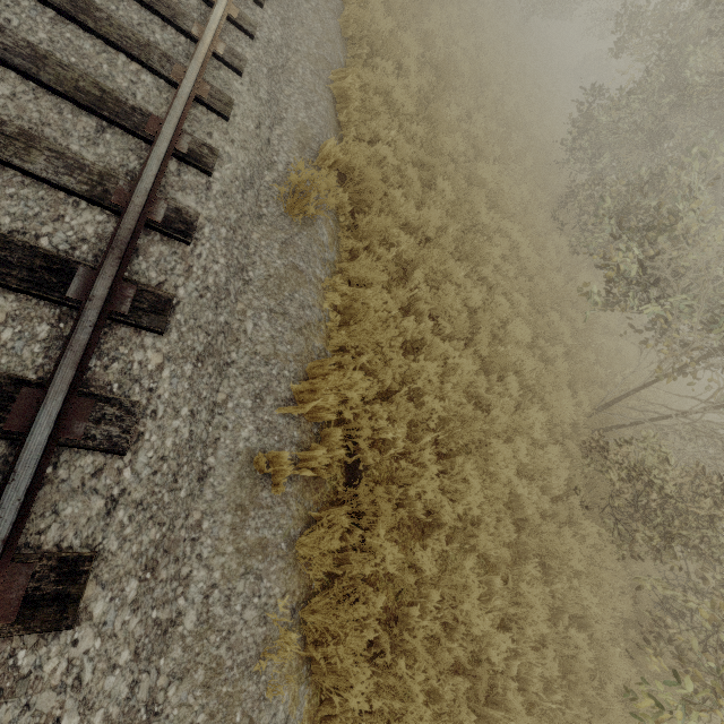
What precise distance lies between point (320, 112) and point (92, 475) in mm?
6081

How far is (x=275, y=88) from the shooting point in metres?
5.32

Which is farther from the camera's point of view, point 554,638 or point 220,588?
point 554,638

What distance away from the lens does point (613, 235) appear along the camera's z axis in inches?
327

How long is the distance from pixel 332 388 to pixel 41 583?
8.41ft

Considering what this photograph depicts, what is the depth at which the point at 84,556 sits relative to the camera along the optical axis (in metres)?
2.21

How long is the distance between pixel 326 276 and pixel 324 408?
6.65ft

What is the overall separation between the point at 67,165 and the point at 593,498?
941cm

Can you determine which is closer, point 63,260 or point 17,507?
point 17,507

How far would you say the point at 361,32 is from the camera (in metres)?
8.78

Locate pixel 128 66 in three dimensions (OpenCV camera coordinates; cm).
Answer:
(-244, -308, 377)

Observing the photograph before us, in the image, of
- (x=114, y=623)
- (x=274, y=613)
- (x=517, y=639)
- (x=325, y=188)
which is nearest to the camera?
(x=114, y=623)

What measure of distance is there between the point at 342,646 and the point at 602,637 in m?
5.61

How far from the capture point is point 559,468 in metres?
6.98

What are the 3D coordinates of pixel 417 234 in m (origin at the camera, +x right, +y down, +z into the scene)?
(1.10, -2.50, 7.11)

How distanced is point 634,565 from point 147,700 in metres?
8.74

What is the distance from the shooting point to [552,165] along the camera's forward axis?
15.3 metres

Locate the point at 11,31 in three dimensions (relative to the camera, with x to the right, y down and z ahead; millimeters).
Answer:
(-2996, -2831, 3098)

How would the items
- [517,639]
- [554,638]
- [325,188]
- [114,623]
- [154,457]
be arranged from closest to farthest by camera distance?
1. [114,623]
2. [154,457]
3. [325,188]
4. [517,639]
5. [554,638]

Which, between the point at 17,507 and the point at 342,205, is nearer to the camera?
the point at 17,507

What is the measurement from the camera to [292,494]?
11.2ft

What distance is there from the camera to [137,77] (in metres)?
3.79

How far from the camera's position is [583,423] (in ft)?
27.9
